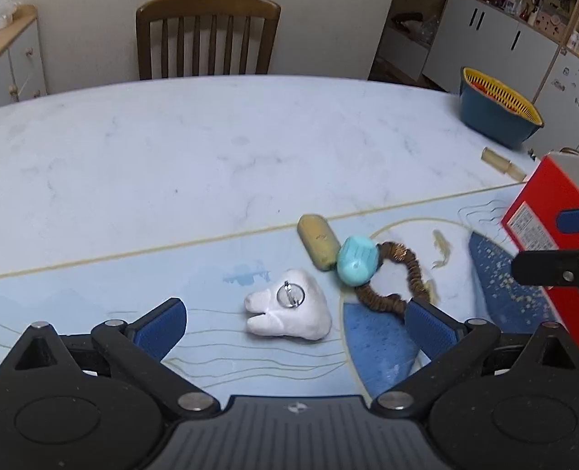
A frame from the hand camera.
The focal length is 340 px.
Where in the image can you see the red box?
(546, 229)

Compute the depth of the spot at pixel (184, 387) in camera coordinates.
About 2.6 inches

